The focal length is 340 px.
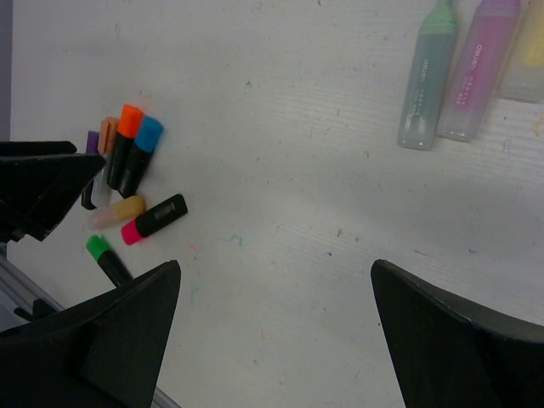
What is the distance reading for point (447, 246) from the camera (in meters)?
0.23

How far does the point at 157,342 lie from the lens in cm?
11.9

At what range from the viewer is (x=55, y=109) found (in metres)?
0.50

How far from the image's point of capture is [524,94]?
197 mm

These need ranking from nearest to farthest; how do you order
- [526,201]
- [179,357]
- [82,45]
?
[526,201], [179,357], [82,45]

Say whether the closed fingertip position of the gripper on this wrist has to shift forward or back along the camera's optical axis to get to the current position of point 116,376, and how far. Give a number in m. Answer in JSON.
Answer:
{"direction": "back", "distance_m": 0.059}

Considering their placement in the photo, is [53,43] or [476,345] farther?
[53,43]

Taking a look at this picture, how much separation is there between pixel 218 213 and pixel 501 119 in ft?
0.82

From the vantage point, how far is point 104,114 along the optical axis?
17.05 inches

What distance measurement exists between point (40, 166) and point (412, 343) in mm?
286

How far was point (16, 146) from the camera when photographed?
0.30 metres

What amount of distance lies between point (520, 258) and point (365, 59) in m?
0.17

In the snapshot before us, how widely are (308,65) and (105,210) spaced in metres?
0.31

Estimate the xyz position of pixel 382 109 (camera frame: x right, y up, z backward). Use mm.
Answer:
(77, 74, -246)

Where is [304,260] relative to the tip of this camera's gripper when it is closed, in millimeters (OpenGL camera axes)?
(24, -27, -142)

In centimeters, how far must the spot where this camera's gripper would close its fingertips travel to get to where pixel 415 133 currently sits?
13.9

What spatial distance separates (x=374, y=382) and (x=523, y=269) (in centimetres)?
14.0

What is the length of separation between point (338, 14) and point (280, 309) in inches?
9.96

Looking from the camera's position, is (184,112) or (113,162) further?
(113,162)

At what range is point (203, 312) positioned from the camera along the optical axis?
36.3cm

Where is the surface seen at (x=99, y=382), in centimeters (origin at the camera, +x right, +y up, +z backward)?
(-4.5, -4.3, -8.2)

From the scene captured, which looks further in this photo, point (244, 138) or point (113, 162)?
point (113, 162)

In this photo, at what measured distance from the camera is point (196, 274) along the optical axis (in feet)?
1.19

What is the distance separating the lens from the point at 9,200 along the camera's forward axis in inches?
9.75

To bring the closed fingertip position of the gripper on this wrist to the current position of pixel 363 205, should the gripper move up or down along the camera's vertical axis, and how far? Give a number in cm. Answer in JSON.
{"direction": "up", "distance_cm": 2.1}

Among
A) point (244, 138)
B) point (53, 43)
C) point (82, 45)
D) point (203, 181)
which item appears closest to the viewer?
point (244, 138)

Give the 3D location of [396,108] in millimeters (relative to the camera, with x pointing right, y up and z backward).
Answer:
(85, 73, -241)
